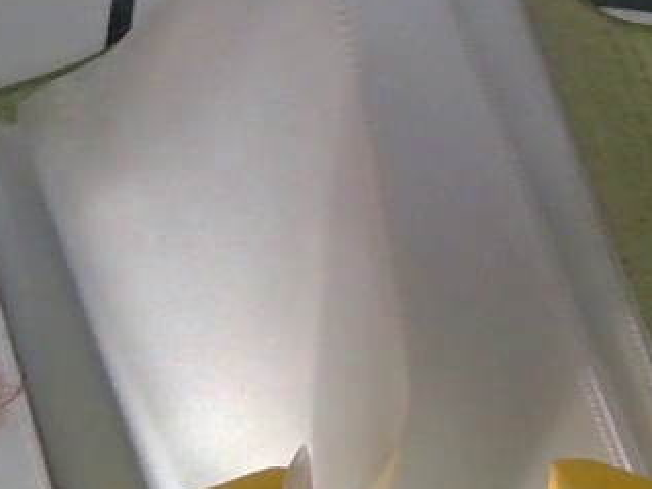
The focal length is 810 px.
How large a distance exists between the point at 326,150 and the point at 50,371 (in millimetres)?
53

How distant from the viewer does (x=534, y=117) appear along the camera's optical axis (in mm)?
114

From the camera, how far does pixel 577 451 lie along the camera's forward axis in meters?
0.112

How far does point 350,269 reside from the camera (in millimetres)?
119

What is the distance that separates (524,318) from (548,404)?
0.50 inches

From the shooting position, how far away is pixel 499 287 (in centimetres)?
11.4

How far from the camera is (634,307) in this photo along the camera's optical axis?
0.366 ft

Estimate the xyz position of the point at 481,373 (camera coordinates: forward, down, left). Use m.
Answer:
(0.115, 0.018, -0.022)

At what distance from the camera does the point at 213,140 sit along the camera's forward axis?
0.402ft

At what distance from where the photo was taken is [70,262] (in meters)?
0.129

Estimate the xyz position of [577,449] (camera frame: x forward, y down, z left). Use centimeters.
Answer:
(11.2, 2.9, -3.6)

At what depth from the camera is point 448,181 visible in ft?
0.381

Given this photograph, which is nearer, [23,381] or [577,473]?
[577,473]

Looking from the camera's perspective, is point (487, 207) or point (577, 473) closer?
point (577, 473)

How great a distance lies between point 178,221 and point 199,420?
30 mm

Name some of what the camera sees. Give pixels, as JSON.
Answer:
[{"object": "clear sleeve", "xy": [250, 226]}]
